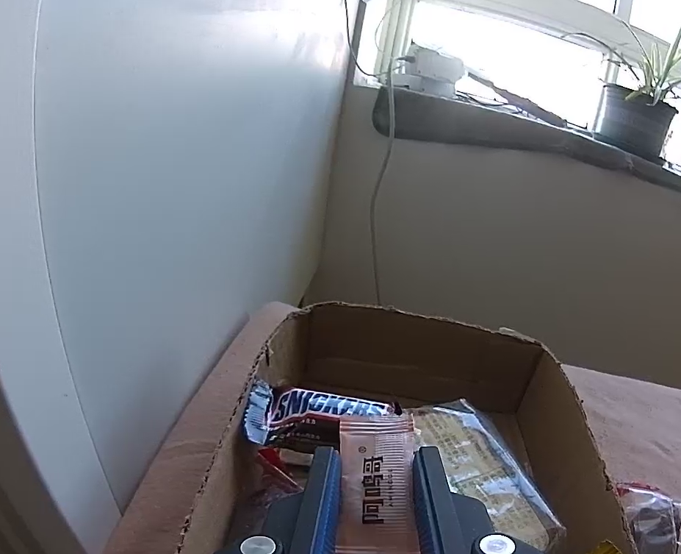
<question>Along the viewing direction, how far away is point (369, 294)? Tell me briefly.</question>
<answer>The picture puts point (369, 294) at a depth of 30.4 inches.</answer>
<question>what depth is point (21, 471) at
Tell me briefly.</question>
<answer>Point (21, 471) has a depth from the camera of 4.8 inches.</answer>
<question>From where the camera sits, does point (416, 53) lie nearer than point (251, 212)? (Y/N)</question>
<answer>N</answer>
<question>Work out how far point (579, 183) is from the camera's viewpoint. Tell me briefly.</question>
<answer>The distance between the lens and point (579, 183) is 25.6 inches.</answer>
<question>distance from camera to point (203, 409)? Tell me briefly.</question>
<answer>Point (203, 409) lies at roughly 10.7 inches from the camera.</answer>
